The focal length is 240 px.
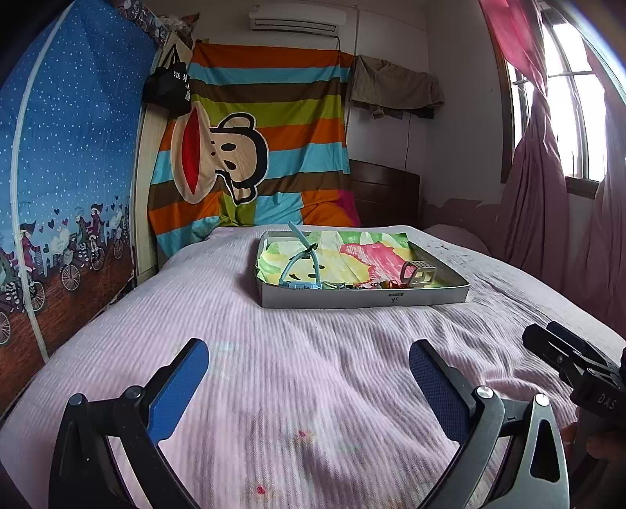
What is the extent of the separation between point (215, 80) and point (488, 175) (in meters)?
1.90

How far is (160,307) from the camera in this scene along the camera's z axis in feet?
0.67

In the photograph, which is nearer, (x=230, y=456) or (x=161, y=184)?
(x=230, y=456)

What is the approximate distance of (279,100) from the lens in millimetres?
1401

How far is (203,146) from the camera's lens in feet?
4.03

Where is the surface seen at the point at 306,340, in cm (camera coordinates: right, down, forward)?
(-0.3, 7.1, 24.6)

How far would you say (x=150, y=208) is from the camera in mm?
1163

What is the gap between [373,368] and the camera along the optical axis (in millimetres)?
231

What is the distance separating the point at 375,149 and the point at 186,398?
1.98 meters

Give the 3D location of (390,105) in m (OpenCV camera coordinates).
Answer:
(0.636, -1.311, 1.481)

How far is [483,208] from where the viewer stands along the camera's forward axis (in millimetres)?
1107

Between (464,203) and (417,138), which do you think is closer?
(464,203)

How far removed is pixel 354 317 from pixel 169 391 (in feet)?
0.81

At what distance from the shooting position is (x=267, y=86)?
1.34 m

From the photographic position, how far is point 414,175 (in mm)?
1735

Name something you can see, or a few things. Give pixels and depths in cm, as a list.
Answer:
- tray [364, 300]: 31.5 cm

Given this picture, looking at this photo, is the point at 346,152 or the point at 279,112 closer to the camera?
the point at 279,112

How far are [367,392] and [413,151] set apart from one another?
79.88 inches
